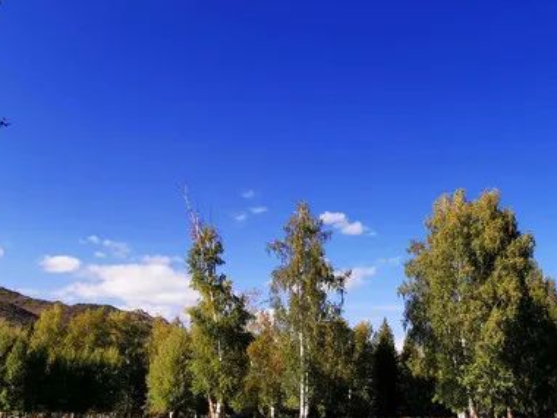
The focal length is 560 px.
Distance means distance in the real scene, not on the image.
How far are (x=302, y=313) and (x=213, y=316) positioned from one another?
372 inches

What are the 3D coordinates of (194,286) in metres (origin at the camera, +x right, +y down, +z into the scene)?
(-7.45, 7.25, 52.63)

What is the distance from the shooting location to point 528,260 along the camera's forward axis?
54841 mm

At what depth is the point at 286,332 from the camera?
57251mm

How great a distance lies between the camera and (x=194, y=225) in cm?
5433

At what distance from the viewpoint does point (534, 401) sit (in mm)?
68439

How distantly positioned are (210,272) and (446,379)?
2481 cm

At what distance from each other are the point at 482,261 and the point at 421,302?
7790 millimetres

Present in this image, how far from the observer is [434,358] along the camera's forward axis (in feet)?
182

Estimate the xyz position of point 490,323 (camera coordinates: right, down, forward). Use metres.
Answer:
(19.61, 10.57, 49.21)

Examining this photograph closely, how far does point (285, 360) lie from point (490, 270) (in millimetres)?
23064

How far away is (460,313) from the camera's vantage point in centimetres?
5154

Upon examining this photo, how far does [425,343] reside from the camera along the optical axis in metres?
56.5

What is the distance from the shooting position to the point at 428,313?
5542cm

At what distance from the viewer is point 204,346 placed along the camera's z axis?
171ft

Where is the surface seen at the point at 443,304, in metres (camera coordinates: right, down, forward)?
(16.43, 9.48, 53.57)

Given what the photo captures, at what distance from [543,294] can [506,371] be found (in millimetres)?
21416
